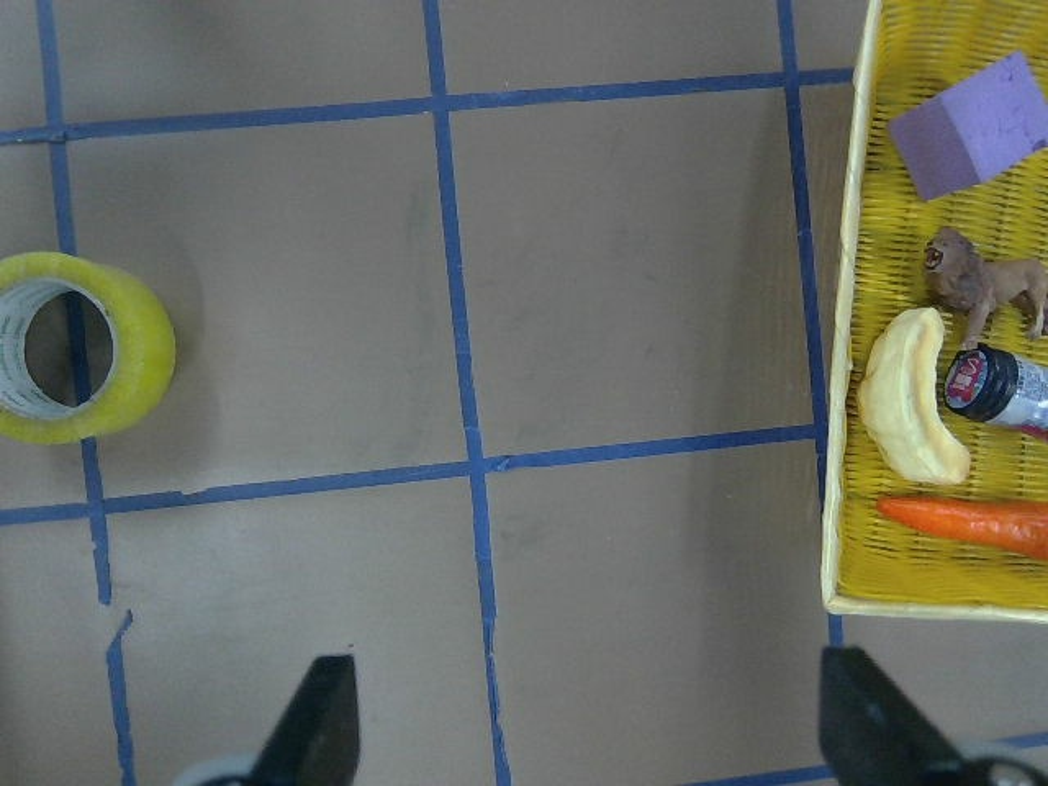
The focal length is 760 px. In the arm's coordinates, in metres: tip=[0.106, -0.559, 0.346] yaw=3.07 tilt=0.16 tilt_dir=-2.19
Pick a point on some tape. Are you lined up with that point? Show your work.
Tape: pixel (38, 277)
Going straight down, the gripper lands at: (508, 498)
Error right in the image ≈ -0.270 m
Error up in the image ≈ 0.141 m
Image right, in the arm's axes = (cos(yaw), sin(yaw)) = (cos(3.07), sin(3.07)) = (-0.997, 0.072)
Image up, in the arm's axes = (-sin(yaw), cos(yaw)) = (-0.072, -0.997)
Move = error right · image right + error up · image up = -0.270 · (-0.997, 0.072) + 0.141 · (-0.072, -0.997) = (0.259, -0.160) m
Target = tip + move = (0.106, -0.559) + (0.259, -0.160) = (0.365, -0.719) m
Distance to move = √(0.259² + (-0.160)²) = 0.304 m
Lined up (within 0.02 m)? 0.304 ≥ 0.02, so no
